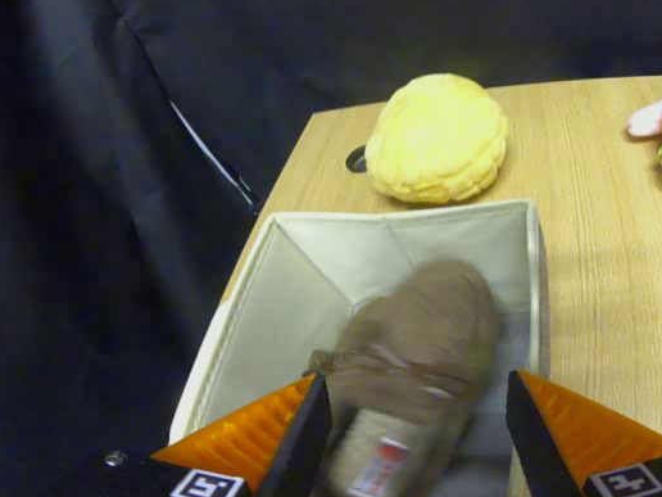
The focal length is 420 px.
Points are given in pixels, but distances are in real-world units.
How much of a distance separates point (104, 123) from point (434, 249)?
725 millimetres

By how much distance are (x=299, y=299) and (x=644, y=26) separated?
62.8cm

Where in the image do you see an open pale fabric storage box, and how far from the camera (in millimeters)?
(253, 306), 286 millimeters

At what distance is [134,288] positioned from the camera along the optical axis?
0.80m

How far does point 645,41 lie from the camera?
16.53 inches

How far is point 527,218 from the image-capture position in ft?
0.69

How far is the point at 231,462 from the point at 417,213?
0.20 m

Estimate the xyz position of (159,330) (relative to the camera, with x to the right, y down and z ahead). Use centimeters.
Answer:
(-37.5, 20.6, 84.5)

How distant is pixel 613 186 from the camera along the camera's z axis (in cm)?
37.1

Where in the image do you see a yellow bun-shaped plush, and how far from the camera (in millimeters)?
(436, 139), 382 millimeters

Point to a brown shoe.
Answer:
(413, 370)

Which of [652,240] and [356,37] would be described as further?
[356,37]

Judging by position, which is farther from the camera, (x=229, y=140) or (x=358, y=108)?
(x=229, y=140)

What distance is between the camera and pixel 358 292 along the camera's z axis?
0.35 meters

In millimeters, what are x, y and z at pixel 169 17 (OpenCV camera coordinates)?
(-353, -503, 679)

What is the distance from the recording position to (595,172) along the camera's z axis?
15.46 inches

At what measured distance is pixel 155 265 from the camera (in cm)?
85.3

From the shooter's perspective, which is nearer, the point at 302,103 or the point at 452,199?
the point at 452,199

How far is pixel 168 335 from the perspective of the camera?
861 mm

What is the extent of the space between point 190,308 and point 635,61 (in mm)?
1016
